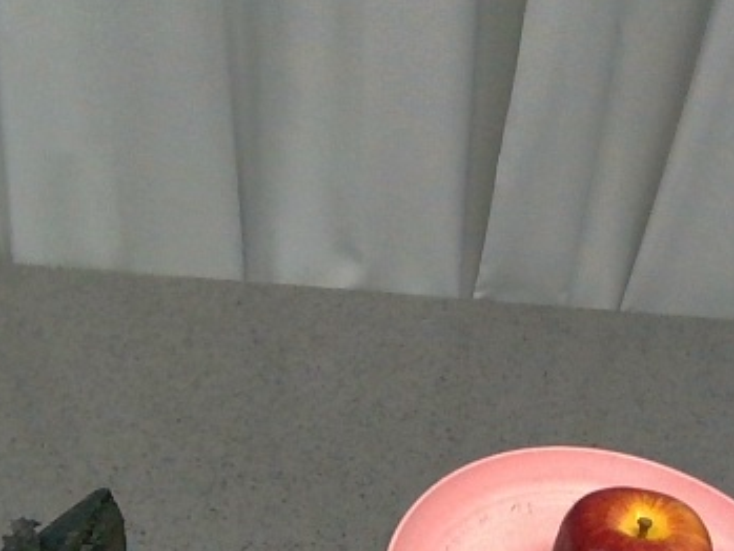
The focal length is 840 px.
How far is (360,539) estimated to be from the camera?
0.47m

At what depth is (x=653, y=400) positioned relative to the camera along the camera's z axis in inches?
23.90

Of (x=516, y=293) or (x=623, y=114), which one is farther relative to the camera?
(x=516, y=293)

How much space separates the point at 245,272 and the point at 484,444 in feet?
1.02

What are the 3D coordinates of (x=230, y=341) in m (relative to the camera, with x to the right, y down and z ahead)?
(-0.107, 0.053, 0.663)

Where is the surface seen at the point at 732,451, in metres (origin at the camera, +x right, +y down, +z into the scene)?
(0.250, 0.120, 0.557)

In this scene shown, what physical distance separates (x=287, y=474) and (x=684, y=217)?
1.263 ft

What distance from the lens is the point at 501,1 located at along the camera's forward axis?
64.4 cm

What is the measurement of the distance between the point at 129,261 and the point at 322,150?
20.9cm

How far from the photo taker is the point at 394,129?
0.68m

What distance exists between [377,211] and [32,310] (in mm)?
298

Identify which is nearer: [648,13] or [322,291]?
[648,13]

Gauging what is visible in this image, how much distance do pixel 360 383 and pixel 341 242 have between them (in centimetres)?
16.5

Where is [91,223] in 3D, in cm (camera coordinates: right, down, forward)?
(-24.3, -4.4, 75.4)

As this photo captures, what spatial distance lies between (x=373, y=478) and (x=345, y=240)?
0.27 metres

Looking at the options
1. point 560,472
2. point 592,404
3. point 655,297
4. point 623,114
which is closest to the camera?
point 560,472

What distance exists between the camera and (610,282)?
0.73 m

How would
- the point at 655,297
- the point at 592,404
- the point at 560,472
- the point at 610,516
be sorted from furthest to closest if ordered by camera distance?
1. the point at 655,297
2. the point at 592,404
3. the point at 560,472
4. the point at 610,516

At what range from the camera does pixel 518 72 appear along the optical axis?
0.63m

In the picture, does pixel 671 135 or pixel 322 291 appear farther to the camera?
pixel 322 291

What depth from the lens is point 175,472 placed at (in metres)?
0.52

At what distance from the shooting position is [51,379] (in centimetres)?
61.3

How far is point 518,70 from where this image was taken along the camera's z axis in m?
0.63
